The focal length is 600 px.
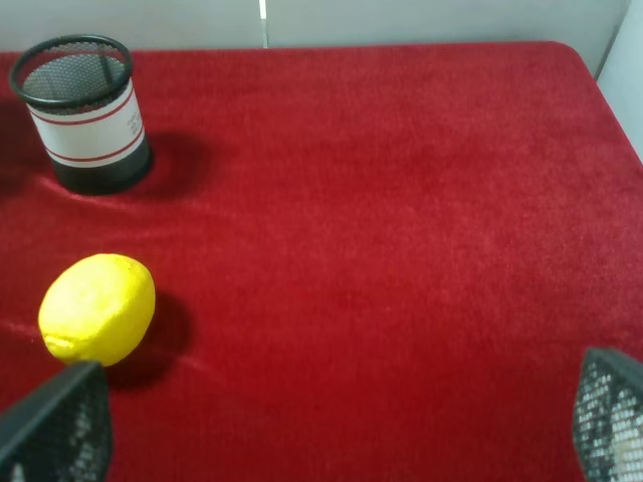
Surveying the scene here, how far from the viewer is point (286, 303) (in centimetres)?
43.4

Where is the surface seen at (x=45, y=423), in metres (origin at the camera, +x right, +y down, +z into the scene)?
(-0.042, 0.028, 0.094)

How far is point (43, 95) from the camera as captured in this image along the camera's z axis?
1.536 feet

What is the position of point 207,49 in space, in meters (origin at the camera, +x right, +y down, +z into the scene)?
(-0.119, -0.208, 0.648)

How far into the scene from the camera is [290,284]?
445mm

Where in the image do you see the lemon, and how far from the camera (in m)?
(98, 306), 0.372 m

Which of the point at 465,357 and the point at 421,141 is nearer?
the point at 465,357

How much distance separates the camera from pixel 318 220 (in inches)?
19.09

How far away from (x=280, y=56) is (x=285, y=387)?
14.91 inches

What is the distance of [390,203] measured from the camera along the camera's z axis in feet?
1.625

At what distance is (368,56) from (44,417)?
59.0 cm

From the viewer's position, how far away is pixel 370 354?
0.405 metres

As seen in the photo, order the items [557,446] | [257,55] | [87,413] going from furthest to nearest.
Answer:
[257,55]
[557,446]
[87,413]

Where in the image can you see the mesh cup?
(84, 114)

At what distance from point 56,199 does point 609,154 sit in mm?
468

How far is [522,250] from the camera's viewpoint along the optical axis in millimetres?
460

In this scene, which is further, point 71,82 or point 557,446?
point 71,82

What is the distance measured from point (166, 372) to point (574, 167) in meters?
0.369

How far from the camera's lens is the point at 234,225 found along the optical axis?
1.585ft
